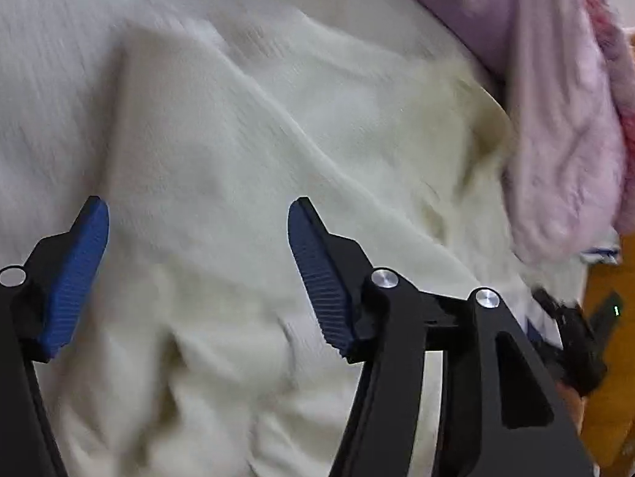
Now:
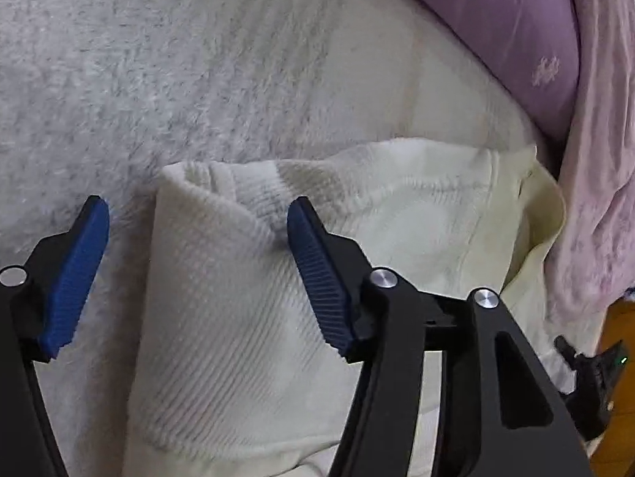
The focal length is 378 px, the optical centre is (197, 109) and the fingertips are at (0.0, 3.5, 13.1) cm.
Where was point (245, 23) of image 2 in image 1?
out of view
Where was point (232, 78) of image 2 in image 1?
out of view
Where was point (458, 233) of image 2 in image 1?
[391, 119]
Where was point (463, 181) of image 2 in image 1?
[393, 75]
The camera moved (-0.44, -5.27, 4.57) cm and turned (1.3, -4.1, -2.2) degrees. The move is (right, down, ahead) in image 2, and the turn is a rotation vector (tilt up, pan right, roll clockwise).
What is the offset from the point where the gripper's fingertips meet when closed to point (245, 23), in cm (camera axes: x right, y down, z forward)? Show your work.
Match in image 1: out of view, so can't triangulate
Estimated depth ≈ 14.5 cm
Right of the camera = (x - centre x) × depth / focal length = (245 - 197) × 14.5 / 378 = 1.8 cm
Down from the camera = (y - centre y) × depth / focal length = (23 - 109) × 14.5 / 378 = -3.3 cm
From the fingertips = (right, down, depth) - fingertips = (1.8, -3.3, 14.5) - (0.0, 3.5, 13.1) = (1.8, -6.8, 1.4) cm
If I closed now, would that point be between the fingertips? no
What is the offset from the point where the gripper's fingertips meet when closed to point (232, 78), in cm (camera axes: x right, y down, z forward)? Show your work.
Match in image 1: out of view, so can't triangulate
Estimated depth ≈ 13.8 cm
Right of the camera = (x - centre x) × depth / focal length = (232 - 197) × 13.8 / 378 = 1.3 cm
Down from the camera = (y - centre y) × depth / focal length = (78 - 109) × 13.8 / 378 = -1.1 cm
From the fingertips = (right, down, depth) - fingertips = (1.3, -1.1, 13.8) - (0.0, 3.5, 13.1) = (1.3, -4.6, 0.7) cm
If I closed now, would that point be between the fingertips? no
